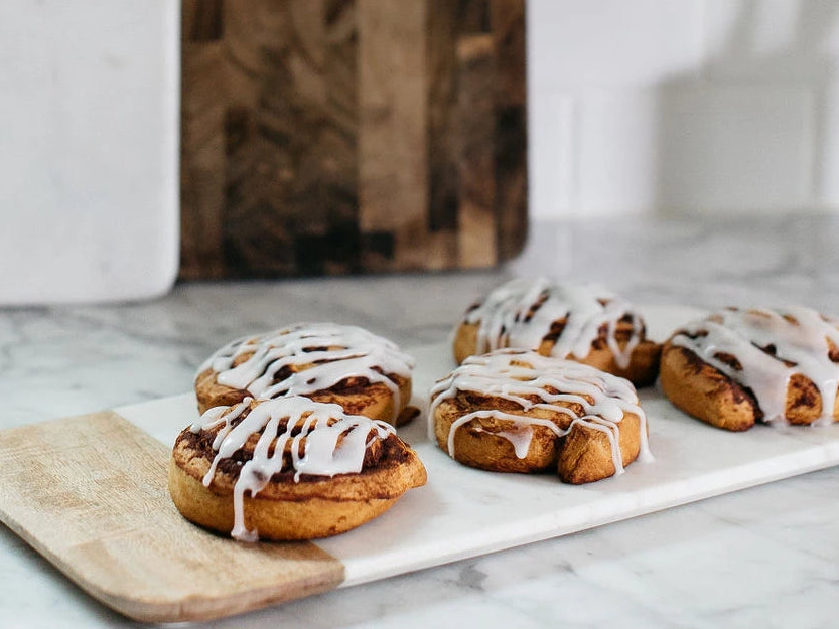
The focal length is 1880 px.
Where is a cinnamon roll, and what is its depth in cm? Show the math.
Position in the image: (289, 470)
Edge pixels: (170, 472), (424, 468)
Size in the image = √((424 − 170)² + (472 − 468)²) = 254 px
Actual size ≈ 8.2 cm
Depth = focal length × actual size / size in the image = 1880 × 8.2 / 254 = 60.7 cm
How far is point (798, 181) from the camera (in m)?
1.21
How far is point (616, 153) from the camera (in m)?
1.18
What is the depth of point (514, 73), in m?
1.03
